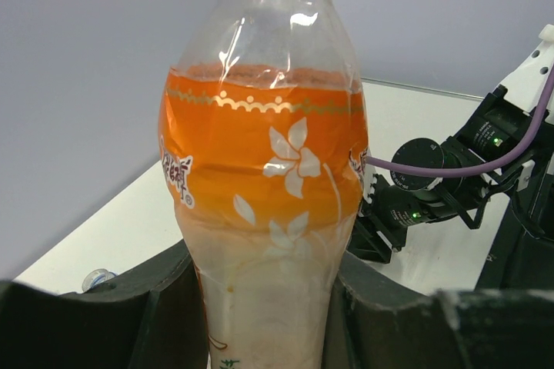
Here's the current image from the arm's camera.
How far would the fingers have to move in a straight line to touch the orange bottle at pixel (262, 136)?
It measures 90 millimetres.
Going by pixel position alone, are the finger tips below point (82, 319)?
No.
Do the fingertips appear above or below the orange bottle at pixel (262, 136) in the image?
The fingertips appear below the orange bottle at pixel (262, 136) in the image.
